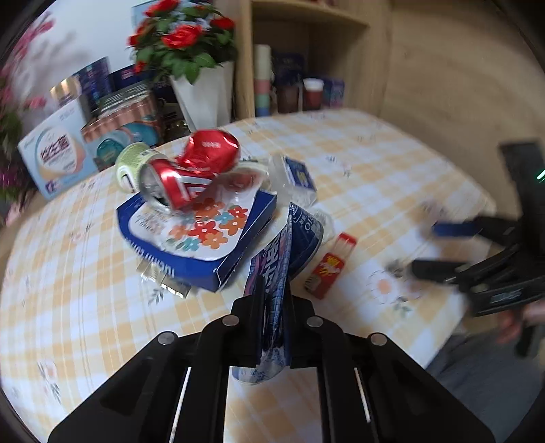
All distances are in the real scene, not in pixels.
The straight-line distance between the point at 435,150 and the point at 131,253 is 83.3 cm.
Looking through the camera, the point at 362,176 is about 32.0 cm away.
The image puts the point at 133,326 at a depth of 15.9 cm.
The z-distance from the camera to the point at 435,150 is 50.5 cm.
